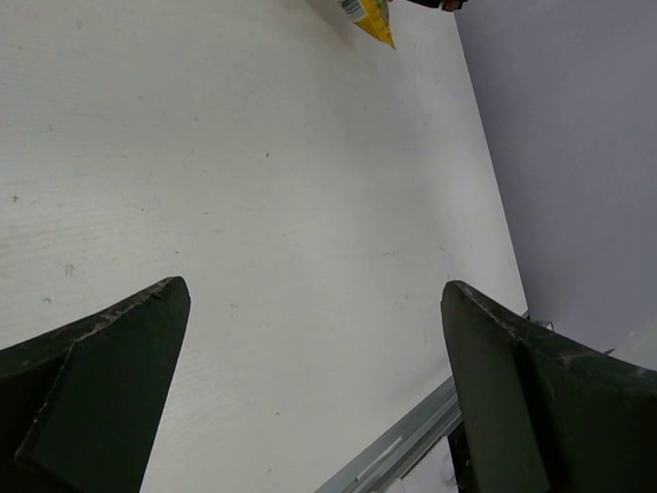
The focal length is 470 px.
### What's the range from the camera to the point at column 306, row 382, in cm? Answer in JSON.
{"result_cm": 37.0}

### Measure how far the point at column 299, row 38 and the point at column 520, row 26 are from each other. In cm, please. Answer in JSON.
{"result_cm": 46.9}

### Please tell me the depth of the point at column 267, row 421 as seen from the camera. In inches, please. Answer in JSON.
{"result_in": 13.2}

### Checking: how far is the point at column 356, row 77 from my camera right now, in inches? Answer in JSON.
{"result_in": 19.5}

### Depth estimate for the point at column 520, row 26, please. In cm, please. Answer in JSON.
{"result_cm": 72.6}

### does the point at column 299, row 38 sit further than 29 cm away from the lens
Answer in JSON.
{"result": true}

